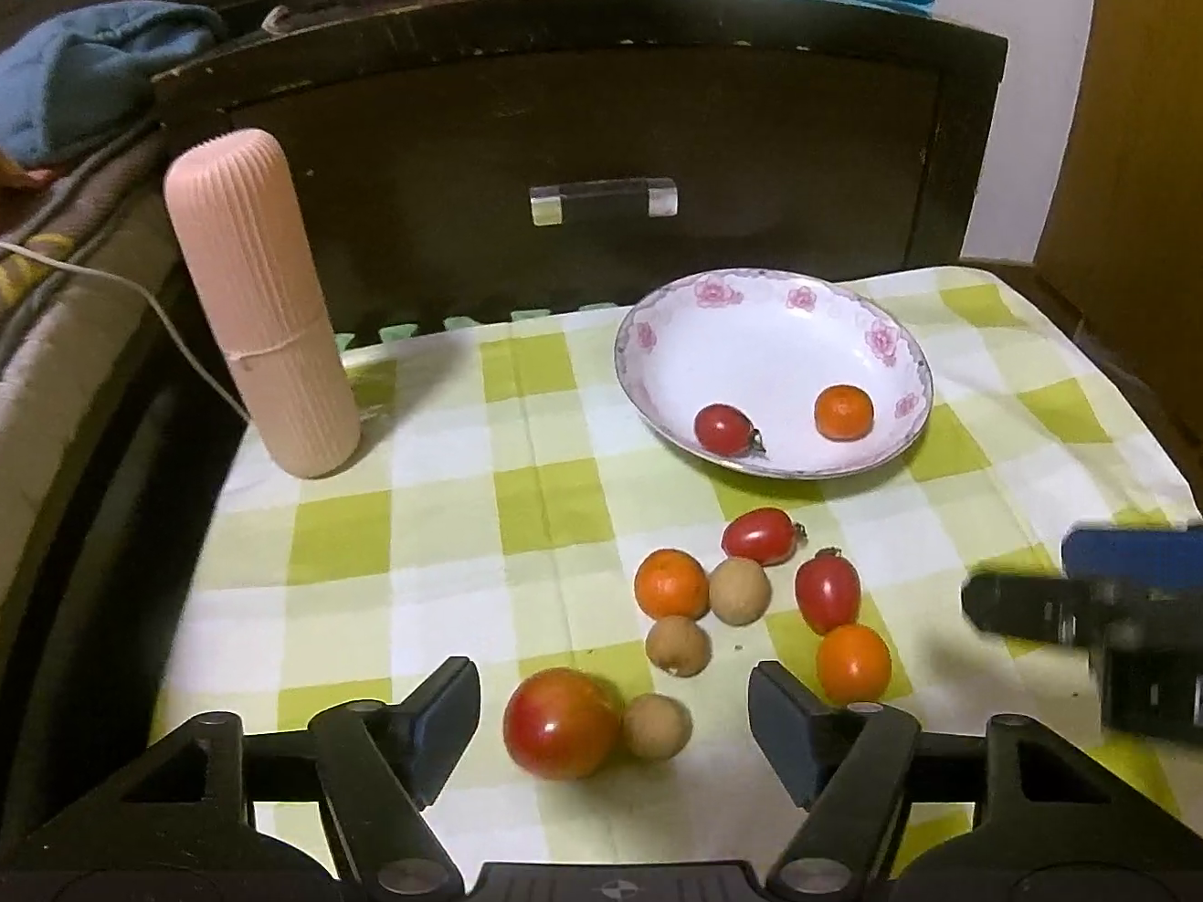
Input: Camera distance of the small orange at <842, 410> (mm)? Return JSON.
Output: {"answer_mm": 354}
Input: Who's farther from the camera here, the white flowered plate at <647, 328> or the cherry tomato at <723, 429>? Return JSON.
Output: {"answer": "white flowered plate"}
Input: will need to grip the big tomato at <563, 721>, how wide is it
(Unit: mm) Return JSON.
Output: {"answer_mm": 44}
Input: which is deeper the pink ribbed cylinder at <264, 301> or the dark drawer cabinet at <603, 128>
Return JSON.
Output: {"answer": "dark drawer cabinet"}
